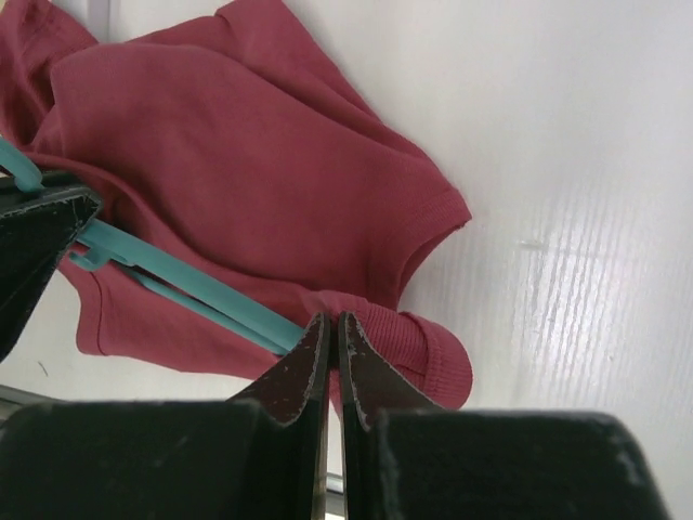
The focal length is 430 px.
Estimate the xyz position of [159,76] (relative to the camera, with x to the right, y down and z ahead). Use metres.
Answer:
(-0.109, -0.110, 0.246)

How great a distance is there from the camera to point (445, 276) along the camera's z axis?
10.14 inches

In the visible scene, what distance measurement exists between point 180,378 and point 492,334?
0.734 feet

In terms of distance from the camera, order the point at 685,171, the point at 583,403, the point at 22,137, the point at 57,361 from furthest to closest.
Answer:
the point at 57,361 → the point at 22,137 → the point at 583,403 → the point at 685,171

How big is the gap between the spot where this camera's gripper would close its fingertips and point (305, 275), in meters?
0.118

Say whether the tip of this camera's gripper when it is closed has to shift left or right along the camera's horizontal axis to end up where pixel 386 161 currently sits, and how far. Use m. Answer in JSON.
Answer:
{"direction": "right", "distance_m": 0.026}

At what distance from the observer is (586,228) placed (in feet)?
0.772

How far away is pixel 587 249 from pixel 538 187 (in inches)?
1.73

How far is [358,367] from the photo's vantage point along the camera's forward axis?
95 millimetres

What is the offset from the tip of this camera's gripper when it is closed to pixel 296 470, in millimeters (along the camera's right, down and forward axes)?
(-3, 5, -97)

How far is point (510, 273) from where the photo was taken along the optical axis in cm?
24.8

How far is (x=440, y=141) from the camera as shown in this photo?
9.85 inches

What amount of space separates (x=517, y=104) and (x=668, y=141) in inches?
3.14

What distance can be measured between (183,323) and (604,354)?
26.5cm

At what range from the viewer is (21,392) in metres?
0.358

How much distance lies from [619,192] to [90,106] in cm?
30.3

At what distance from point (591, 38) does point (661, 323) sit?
159 mm

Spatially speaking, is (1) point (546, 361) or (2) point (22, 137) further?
(2) point (22, 137)

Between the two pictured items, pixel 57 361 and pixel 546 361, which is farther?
pixel 57 361

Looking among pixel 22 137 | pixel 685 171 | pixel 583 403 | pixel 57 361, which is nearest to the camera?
pixel 685 171

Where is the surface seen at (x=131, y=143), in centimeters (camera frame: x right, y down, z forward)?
(-13.2, -7.4, 25.8)

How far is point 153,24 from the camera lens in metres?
0.291

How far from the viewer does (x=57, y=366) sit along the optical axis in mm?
344

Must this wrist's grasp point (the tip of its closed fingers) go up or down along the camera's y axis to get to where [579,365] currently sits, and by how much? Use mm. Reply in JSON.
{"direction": "down", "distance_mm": 39}

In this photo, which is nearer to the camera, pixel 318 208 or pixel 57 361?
pixel 318 208

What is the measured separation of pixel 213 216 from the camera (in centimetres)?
26.6

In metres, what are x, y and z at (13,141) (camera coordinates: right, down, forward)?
(-0.231, -0.085, 0.291)
